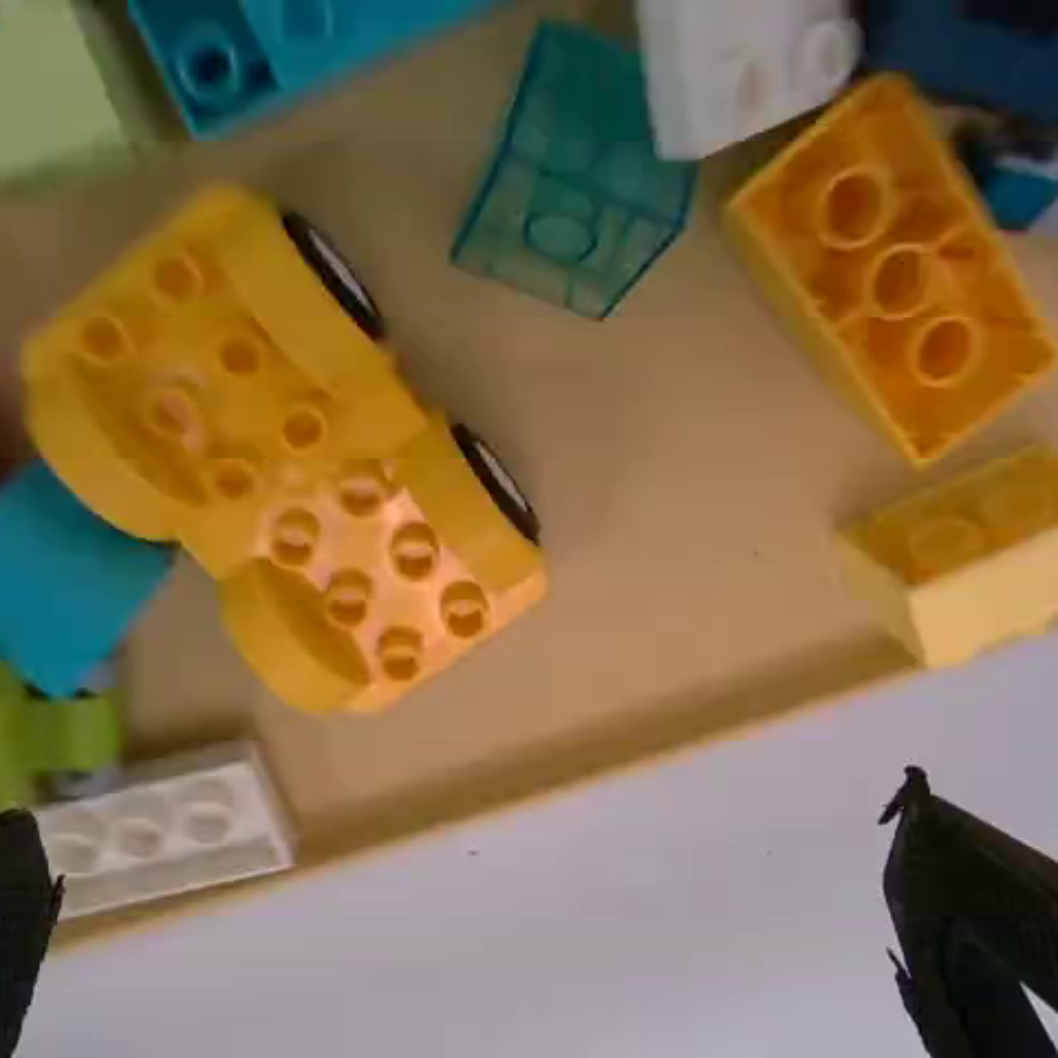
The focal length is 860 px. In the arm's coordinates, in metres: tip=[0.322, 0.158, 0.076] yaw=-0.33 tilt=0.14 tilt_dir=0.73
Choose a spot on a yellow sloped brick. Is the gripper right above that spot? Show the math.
Yellow sloped brick: pixel (997, 549)
Spot straight below the gripper: (439, 587)
Offset right in the picture ≈ 0.108 m
Offset up in the picture ≈ 0.006 m
Picture right, in the arm's axes = (cos(yaw), sin(yaw)) = (cos(-0.33), sin(-0.33)) = (0.946, -0.324)
Picture up, in the arm's axes = (-sin(yaw), cos(yaw)) = (0.324, 0.946)
Move = offset right * picture right + offset up * picture up = 0.108 * (0.946, -0.324) + 0.006 * (0.324, 0.946) = (0.104, -0.029) m
Goal = tip + move = (0.322, 0.158) + (0.104, -0.029) = (0.426, 0.129) m
Distance to move = sqrt(0.104^2 + (-0.029)^2) = 0.108 m
Lined up (within 0.02 m)? 0.108 >= 0.02, so no
